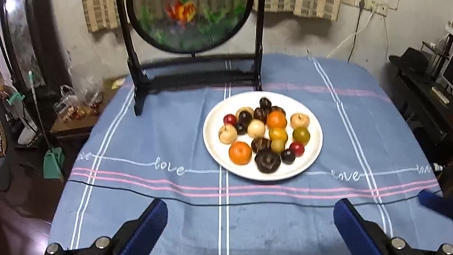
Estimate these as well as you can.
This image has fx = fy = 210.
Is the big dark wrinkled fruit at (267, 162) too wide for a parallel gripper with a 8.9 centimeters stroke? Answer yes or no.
No.
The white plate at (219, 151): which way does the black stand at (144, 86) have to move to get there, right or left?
Right.
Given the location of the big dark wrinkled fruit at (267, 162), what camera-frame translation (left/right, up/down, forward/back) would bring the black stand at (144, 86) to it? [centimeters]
Right: 33.6 centimeters / down: 19.7 centimeters / back: 14.2 centimeters.
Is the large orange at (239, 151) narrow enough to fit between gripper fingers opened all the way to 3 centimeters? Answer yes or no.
No.
